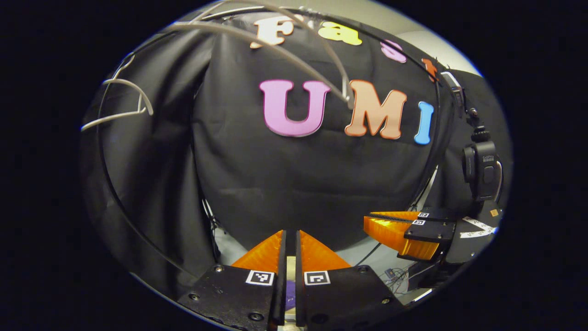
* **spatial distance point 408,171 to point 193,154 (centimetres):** 112
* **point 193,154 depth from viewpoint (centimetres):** 60
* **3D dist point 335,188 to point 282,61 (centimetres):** 65
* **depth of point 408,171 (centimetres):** 63
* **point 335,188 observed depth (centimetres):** 64
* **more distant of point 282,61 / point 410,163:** point 410,163
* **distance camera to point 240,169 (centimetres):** 60
